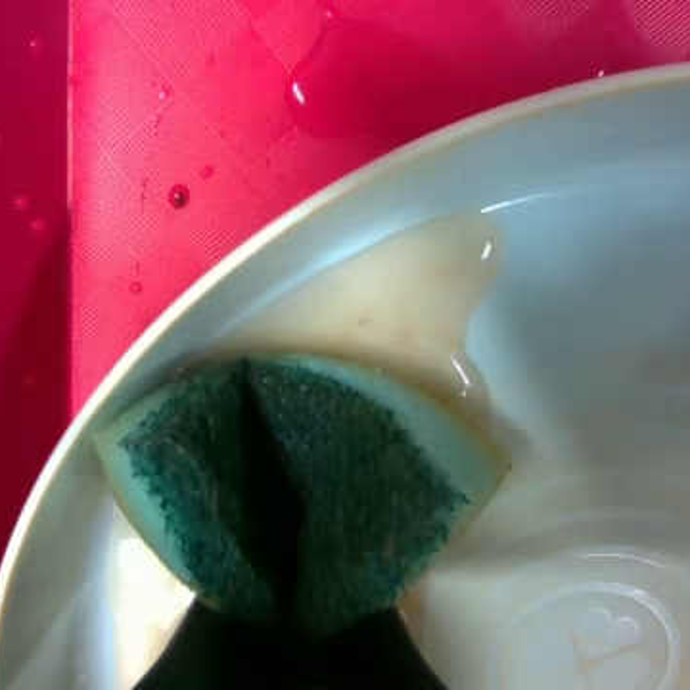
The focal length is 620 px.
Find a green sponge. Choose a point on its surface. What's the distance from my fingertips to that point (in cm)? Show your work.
Where the fingertips would meet: at (292, 567), depth ~ 9.5 cm
Green sponge: at (303, 478), depth ~ 7.4 cm
Forward = object depth - fingertip depth = 7.4 - 9.5 = -2.1 cm
Right of the fingertips ~ 0.2 cm
Down from the fingertips ~ -1.8 cm
Straight-line distance = sqrt(forward**2 + right**2 + down**2) = sqrt((-2.1)**2 + 0.2**2 + (-1.8)**2) = 2.8 cm
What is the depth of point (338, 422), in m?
0.076
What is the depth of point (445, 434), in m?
0.080
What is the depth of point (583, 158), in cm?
7.6
